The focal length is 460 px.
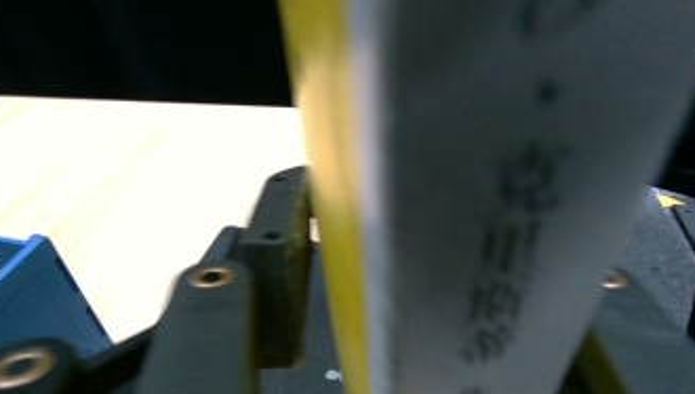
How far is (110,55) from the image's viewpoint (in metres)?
1.26

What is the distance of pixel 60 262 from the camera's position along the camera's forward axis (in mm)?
206

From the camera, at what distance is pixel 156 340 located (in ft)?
0.20

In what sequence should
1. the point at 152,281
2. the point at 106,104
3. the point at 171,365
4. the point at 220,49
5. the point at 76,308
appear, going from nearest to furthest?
1. the point at 171,365
2. the point at 76,308
3. the point at 152,281
4. the point at 106,104
5. the point at 220,49

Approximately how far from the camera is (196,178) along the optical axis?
394mm

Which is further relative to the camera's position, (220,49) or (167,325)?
(220,49)

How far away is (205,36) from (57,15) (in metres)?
0.42

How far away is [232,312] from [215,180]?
339 millimetres

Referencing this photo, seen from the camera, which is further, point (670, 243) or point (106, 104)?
point (670, 243)

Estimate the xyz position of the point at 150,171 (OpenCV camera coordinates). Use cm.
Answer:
(-17.4, -2.2, 40.3)

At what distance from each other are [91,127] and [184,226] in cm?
20.8

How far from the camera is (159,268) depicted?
0.31 meters

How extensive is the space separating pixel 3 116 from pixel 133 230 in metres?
0.28

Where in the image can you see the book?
(491, 207)

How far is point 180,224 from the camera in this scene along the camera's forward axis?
13.65 inches

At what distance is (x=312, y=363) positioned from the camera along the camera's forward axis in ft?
0.78

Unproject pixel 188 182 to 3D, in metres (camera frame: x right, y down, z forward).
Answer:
(-0.136, -0.012, 0.391)

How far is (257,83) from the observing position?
119.4 cm
